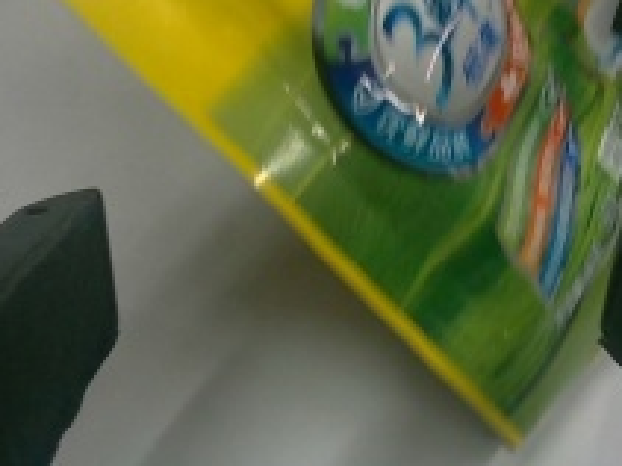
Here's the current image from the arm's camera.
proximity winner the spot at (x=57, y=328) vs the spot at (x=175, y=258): spot at (x=57, y=328)
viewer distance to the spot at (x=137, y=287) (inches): 5
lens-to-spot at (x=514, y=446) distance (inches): 5
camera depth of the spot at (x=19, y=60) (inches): 7
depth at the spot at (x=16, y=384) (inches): 3
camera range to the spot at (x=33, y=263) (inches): 3
